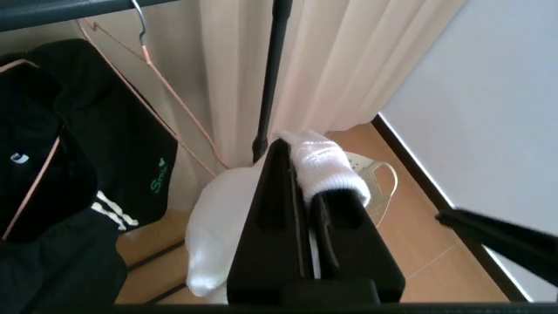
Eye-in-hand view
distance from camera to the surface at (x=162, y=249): 50in.
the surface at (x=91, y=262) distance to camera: 19in.
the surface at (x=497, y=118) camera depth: 43in.
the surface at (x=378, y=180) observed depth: 50in.
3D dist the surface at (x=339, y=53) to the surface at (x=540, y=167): 33in.
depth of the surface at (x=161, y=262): 49in.
